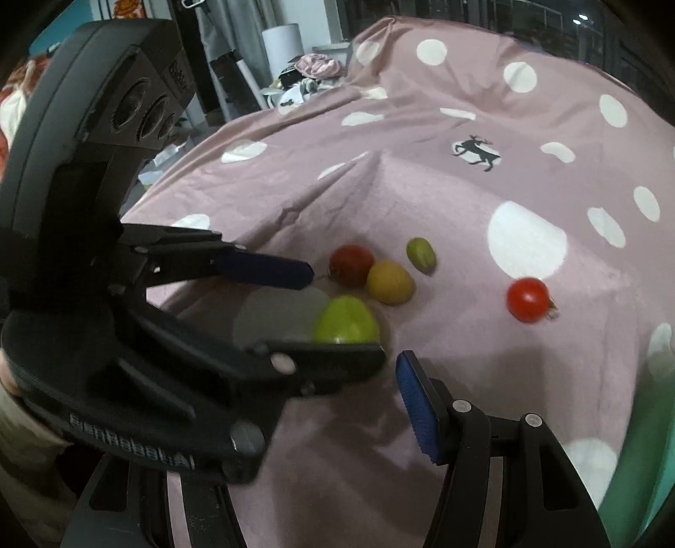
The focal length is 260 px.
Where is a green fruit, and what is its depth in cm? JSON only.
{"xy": [345, 322], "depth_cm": 12.2}
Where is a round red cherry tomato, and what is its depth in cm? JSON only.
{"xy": [528, 301], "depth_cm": 12.9}
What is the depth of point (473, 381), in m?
0.123
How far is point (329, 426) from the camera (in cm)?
12.2
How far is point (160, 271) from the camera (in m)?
0.103
